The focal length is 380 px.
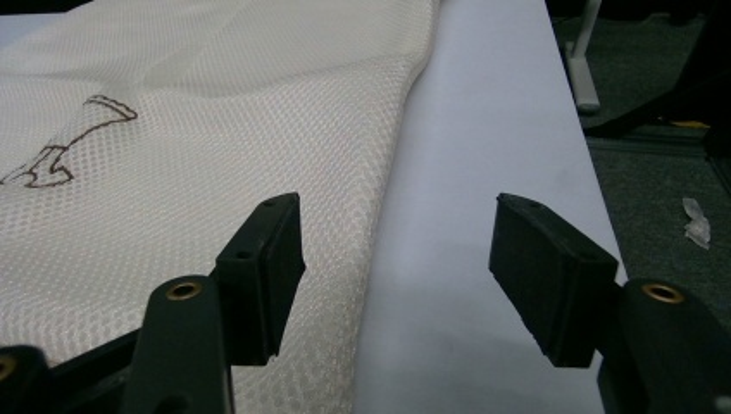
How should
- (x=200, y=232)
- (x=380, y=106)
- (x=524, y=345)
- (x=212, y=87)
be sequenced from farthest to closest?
(x=212, y=87) > (x=380, y=106) > (x=200, y=232) > (x=524, y=345)

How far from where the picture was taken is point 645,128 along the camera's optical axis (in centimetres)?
117.4

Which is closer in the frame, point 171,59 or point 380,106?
point 380,106

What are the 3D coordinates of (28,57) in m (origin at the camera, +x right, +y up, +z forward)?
(-0.290, 0.128, 0.322)

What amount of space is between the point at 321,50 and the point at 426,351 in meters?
0.23

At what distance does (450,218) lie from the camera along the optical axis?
0.16 meters

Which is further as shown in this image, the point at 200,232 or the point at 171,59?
the point at 171,59

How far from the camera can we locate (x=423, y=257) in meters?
0.15

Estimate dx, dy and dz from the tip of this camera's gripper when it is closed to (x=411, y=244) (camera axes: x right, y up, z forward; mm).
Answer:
(10, -9, 40)

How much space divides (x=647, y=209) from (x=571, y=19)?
1.04 meters

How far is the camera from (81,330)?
12.2 cm

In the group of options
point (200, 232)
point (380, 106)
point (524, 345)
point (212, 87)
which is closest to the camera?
point (524, 345)

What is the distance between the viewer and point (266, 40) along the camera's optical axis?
29.7 cm

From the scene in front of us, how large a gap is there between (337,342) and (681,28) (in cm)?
210.0

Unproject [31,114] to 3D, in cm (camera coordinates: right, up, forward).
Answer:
(-21.6, 6.0, 24.2)

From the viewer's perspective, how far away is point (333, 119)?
8.27 inches

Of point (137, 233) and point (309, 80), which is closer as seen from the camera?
point (137, 233)

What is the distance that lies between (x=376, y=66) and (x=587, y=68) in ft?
4.61

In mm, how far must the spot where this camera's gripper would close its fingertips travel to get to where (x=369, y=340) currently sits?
42

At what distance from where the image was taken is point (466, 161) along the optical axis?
182 mm

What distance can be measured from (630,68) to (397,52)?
1538 mm

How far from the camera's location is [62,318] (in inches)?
5.36

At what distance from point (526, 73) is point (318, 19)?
181 mm

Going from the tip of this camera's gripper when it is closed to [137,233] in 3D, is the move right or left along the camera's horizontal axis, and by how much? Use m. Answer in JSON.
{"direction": "left", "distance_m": 0.114}

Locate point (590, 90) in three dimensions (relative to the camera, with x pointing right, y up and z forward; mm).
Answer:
(748, 384, 1233)

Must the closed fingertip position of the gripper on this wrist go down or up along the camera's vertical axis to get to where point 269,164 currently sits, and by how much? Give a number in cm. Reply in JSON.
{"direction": "up", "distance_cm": 2.8}

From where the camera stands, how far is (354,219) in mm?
162
